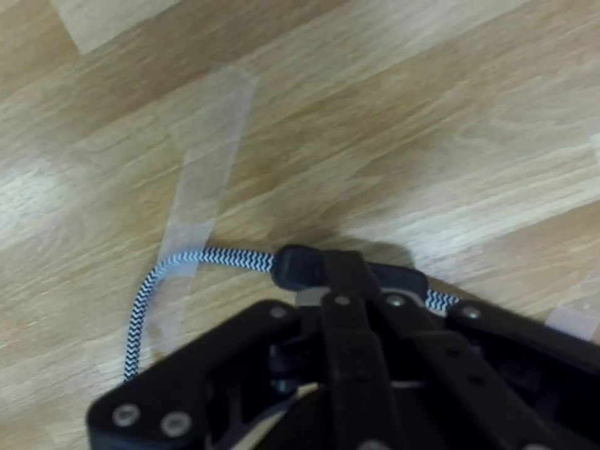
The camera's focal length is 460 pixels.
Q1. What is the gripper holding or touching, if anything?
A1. A dark oblong piece on a cord

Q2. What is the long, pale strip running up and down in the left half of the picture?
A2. It is a strip of translucent tape stuck to the wooden surface.

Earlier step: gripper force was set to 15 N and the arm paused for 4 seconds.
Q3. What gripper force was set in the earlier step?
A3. 15 N

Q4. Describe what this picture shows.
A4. A black gripper is at a dark oblong piece on a black-and-white patterned cord, above a wood-grain surface with strips of translucent tape on it.

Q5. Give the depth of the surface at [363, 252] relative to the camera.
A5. About 0.188 metres

